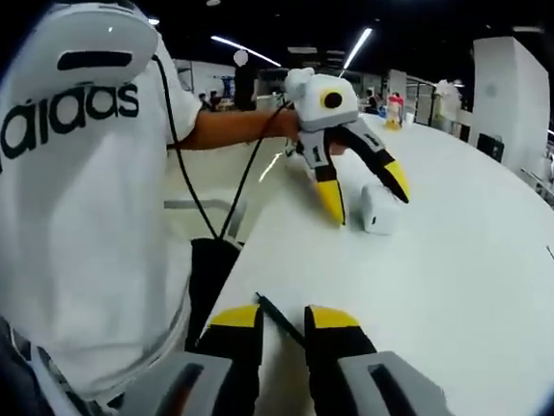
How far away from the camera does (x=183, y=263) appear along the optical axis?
316 mm

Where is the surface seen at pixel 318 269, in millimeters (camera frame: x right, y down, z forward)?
(35, 53, 166)

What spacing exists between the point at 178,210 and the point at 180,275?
8.58 inches

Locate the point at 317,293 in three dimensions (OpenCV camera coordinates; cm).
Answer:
(3.1, 6.6, 14.5)

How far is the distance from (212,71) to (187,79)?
3.716ft

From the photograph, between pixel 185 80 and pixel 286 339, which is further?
pixel 185 80

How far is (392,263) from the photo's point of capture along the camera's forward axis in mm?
163

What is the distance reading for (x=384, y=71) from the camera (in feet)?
16.00

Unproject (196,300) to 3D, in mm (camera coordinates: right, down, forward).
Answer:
(-137, 153, 296)

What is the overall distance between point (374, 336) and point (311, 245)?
105mm

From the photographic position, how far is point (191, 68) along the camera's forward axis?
166.54 inches

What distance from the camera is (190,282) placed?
0.31 meters

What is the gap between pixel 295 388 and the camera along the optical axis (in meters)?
0.08

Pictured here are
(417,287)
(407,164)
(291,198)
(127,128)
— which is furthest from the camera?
(407,164)

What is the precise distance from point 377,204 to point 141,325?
0.30 meters

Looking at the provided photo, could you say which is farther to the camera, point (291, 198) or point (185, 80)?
point (185, 80)

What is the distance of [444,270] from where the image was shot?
14.5 cm

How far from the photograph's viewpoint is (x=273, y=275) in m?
0.16

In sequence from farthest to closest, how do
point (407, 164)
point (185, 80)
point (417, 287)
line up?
point (185, 80)
point (407, 164)
point (417, 287)

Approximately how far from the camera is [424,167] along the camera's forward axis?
15.50 inches

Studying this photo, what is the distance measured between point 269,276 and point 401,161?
43.4cm

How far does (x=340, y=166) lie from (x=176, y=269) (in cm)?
34.8

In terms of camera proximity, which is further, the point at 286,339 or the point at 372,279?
the point at 372,279
